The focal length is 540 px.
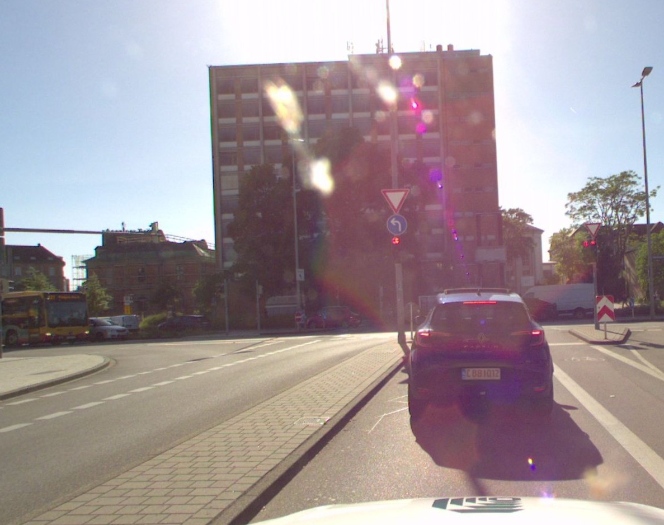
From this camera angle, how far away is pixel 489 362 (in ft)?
19.6

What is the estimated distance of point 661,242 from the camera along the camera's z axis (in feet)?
135

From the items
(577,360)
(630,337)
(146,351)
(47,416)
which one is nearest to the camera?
(47,416)

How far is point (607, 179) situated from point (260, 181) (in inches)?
1684

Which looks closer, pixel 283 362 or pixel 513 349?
pixel 513 349

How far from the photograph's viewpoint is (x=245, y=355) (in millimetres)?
17533

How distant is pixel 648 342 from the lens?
13497 mm

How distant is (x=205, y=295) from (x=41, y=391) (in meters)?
56.9

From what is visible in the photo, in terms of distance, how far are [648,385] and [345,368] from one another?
560 centimetres

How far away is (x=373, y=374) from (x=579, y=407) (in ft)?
13.5

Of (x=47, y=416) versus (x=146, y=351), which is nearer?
(x=47, y=416)

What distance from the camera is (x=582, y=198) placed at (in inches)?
2697

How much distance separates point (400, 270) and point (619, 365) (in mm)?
45394

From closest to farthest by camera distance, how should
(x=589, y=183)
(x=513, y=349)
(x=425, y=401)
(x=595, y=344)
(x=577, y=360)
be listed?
(x=513, y=349), (x=425, y=401), (x=577, y=360), (x=595, y=344), (x=589, y=183)

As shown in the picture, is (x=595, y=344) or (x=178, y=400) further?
(x=595, y=344)

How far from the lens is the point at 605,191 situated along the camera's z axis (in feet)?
202

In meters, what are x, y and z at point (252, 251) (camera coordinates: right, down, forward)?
(-7.26, -1.04, 58.93)

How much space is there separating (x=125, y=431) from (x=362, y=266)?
47669 millimetres

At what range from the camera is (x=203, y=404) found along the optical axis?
8.92 metres

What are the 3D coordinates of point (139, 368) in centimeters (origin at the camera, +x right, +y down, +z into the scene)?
(-492, 286, 1634)

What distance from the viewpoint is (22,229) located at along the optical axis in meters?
26.6

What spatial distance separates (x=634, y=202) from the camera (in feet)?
199

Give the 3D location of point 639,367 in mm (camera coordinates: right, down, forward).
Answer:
(5980, 2008, 9424)
